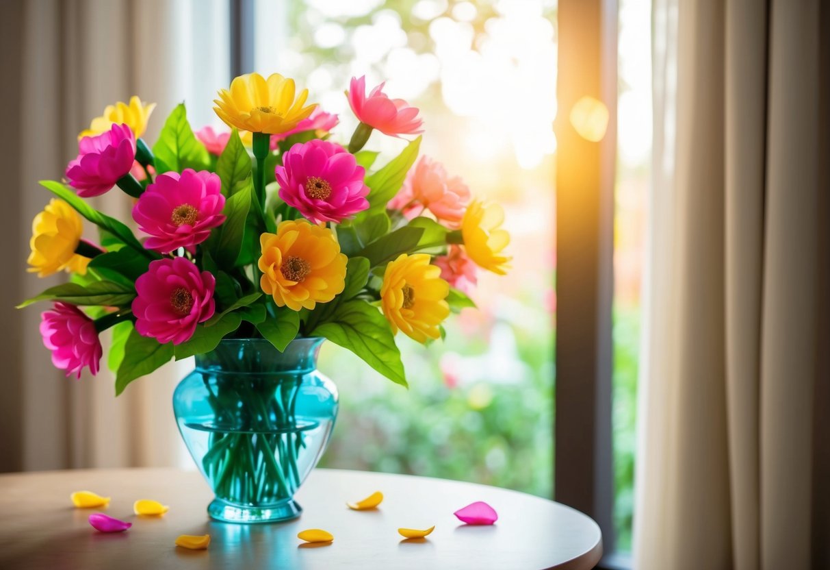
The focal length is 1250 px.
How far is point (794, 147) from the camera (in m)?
1.310
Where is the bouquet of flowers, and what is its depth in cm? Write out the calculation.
Pixel: (256, 233)
Endpoints: (34, 249), (502, 216)
Span in pixels = sqrt((502 - 34)**2 + (249 - 216)**2) = 469 px
Actual span ~ 43.0 cm
Distance = focal length * actual span / span in pixels = 1250 * 43.0 / 469 = 114.6 cm
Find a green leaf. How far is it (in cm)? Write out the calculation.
Pixel: (87, 294)
Endpoints: (18, 305), (135, 292)
Span in pixels = sqrt((135 - 18)**2 + (305 - 292)**2) = 118 px
Actual span ~ 10.9 cm
Distance = focal length * actual span / span in pixels = 1250 * 10.9 / 118 = 115.5 cm
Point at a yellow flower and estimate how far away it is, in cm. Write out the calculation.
Pixel: (262, 104)
Endpoints: (213, 101), (315, 105)
Span in pixels = sqrt((315 - 213)**2 + (105 - 101)**2) = 102 px
Actual span ~ 9.2 cm
Distance = focal length * actual span / span in pixels = 1250 * 9.2 / 102 = 112.7 cm
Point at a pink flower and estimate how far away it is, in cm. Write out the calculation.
Pixel: (180, 209)
Endpoints: (144, 231), (221, 183)
Span in pixels = sqrt((221 - 144)**2 + (231 - 183)**2) = 91 px
Actual span ~ 7.9 cm
Distance = focal length * actual span / span in pixels = 1250 * 7.9 / 91 = 108.5 cm
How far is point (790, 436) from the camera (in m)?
1.305
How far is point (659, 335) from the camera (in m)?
1.400
